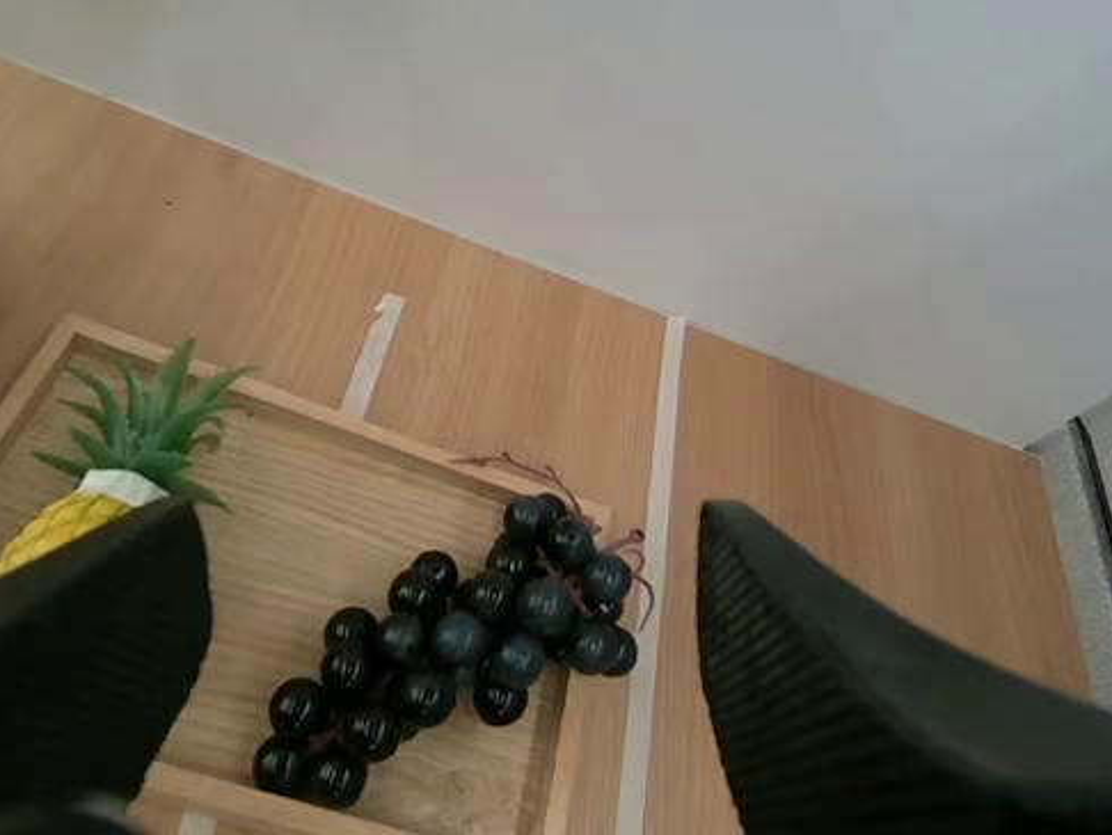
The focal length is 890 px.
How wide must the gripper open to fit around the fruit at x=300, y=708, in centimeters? about 2.0 centimeters
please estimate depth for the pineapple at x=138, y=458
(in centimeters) about 32.5 centimeters
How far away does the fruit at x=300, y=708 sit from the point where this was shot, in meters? about 0.315 meters
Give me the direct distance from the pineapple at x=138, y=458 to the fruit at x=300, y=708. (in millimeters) about 108 millimeters
